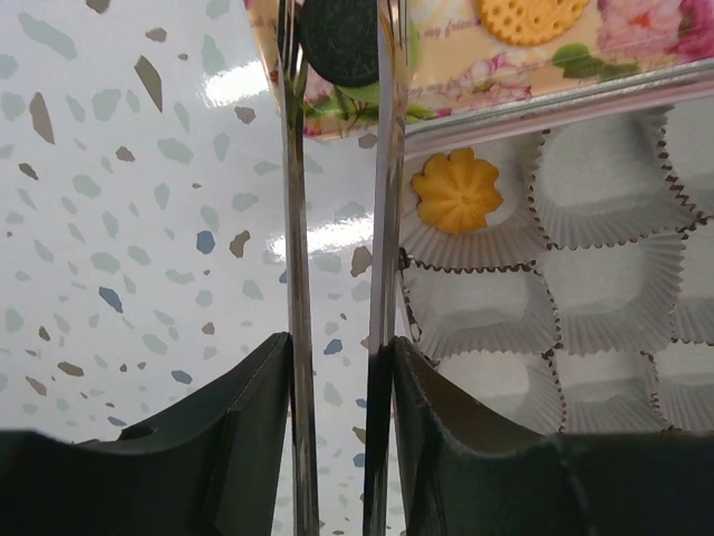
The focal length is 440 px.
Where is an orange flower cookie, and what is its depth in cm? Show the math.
Location: (454, 187)
Endpoints: (420, 199), (494, 185)
Apparent size = sqrt((494 - 420)^2 + (199 - 185)^2) = 75 px
Real size ≈ 3.6 cm
Depth = focal length * real size / apparent size = 440 * 3.6 / 75 = 21.1 cm
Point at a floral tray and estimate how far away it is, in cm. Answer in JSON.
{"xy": [466, 72], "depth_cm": 20.0}
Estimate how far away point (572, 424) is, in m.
0.246
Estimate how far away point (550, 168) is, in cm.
20.9
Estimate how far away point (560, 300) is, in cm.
23.6
